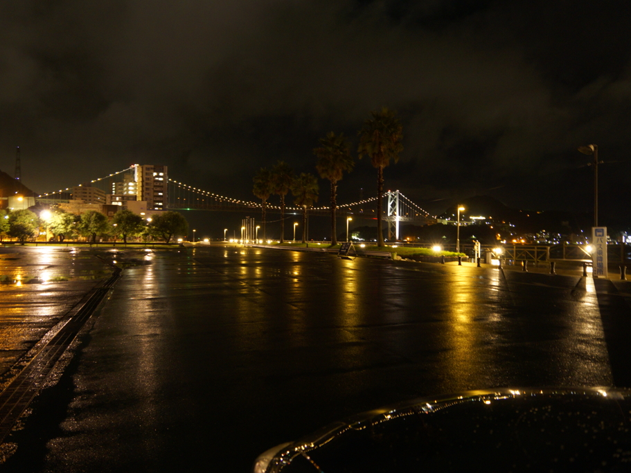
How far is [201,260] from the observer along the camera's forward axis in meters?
36.0

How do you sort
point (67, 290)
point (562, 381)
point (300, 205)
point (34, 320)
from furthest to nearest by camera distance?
point (300, 205)
point (67, 290)
point (34, 320)
point (562, 381)

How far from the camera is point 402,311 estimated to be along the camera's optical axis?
11.1 meters

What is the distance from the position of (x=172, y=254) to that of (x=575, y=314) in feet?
133

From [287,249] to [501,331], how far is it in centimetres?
5908

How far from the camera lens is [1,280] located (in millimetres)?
17794

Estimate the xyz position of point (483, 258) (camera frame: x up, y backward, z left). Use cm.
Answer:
(-177, -3856, -1338)

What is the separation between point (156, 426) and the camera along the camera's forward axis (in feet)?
13.3

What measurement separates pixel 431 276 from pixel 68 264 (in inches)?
837

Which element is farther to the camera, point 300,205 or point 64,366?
point 300,205

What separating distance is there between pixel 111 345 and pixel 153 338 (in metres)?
0.67

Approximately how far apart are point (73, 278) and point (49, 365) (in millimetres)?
14713

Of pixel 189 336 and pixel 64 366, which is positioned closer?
pixel 64 366

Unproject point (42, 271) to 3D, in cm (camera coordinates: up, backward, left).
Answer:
(-165, -2227, 1272)

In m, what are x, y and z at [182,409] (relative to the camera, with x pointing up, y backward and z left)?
(-1.63, -4.51, 1.25)

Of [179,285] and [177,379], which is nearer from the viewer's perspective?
[177,379]

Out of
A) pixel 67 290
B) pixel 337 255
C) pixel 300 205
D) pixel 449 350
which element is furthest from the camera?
pixel 300 205

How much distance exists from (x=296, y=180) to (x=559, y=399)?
71.4 metres

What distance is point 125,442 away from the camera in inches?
148

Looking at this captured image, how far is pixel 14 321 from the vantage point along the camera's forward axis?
9334mm

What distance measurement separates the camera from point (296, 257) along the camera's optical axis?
137 ft

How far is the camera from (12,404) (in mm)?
4644

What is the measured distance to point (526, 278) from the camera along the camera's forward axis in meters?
21.8
